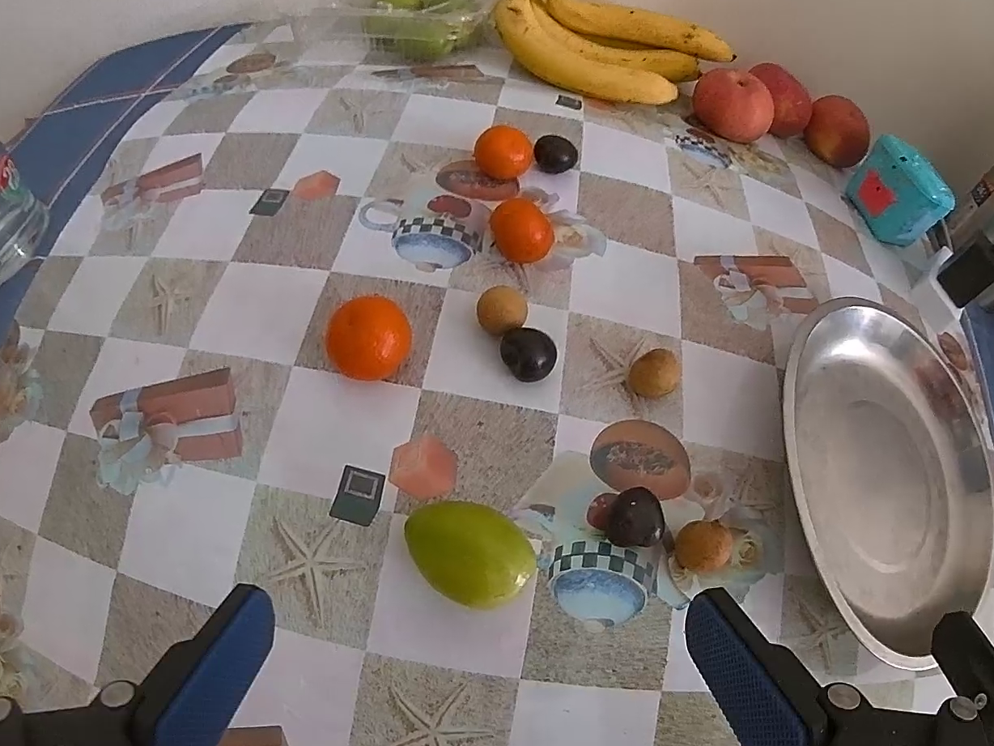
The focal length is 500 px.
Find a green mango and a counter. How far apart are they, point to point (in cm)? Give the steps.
Green mango: pixel (469, 555), depth ≈ 18.2 cm
Counter: pixel (338, 699), depth ≈ 18.6 cm
Offset across the image ≈ 8.8 cm
Depth offset = 18.6 − 18.2 = 0.4 cm
Distance = √(offset across the image² + depth offset²) = √(8.8² + 0.4²) = 8.8 cm
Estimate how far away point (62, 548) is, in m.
0.193
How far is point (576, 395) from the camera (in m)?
0.242
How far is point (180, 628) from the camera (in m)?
0.189
